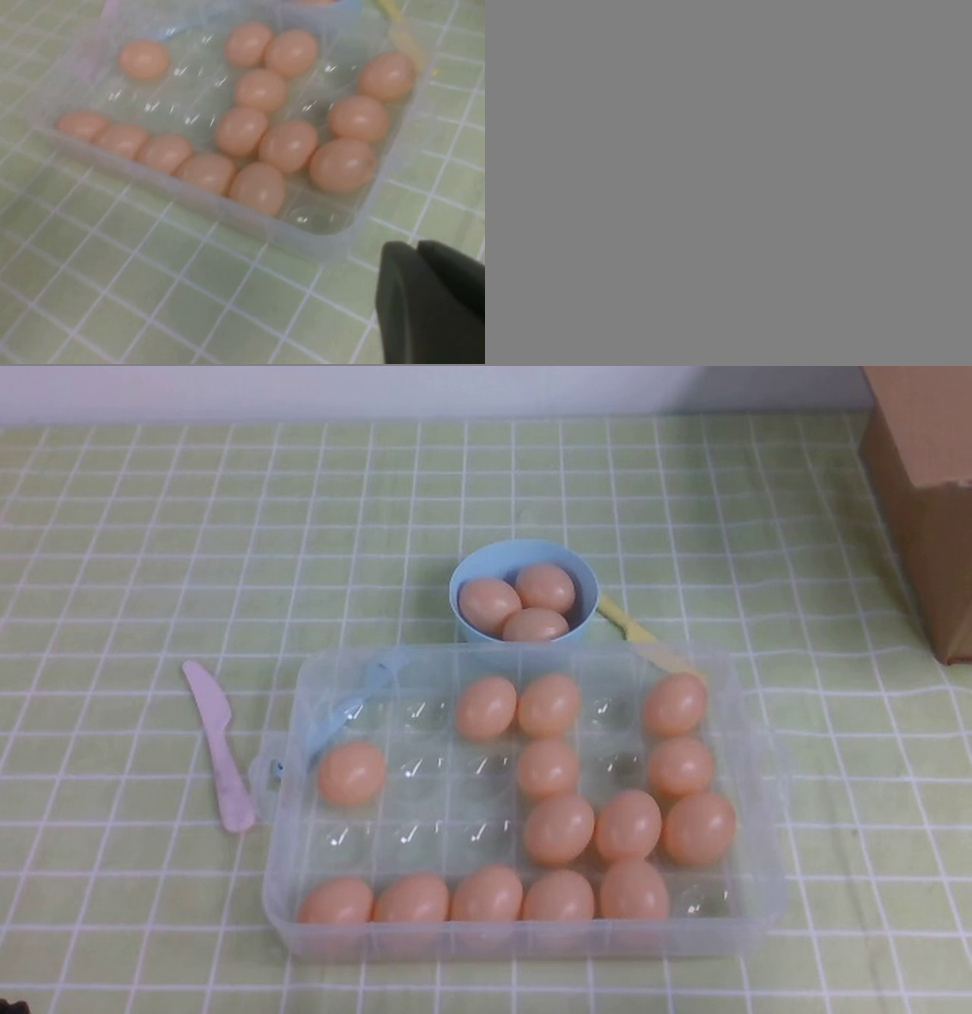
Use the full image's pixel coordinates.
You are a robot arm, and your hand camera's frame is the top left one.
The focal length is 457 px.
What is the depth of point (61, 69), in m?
0.46
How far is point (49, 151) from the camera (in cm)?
47.9
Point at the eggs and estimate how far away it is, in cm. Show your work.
Pixel: (259, 187)
Endpoints: (236, 175), (284, 198)
Apparent size = sqrt((284 - 236)^2 + (198 - 175)^2) = 53 px
True size: about 4.2 cm
Depth = focal length * true size / apparent size = 457 * 4.2 / 53 = 36.2 cm
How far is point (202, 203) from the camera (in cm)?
35.7
